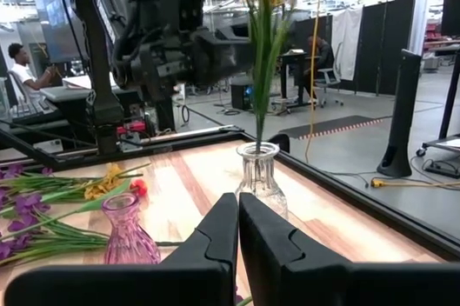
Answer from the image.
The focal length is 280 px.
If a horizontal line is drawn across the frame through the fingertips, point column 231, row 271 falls below it.
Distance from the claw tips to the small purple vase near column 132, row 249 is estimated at 222mm.
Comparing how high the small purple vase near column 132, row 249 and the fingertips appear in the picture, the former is lower.
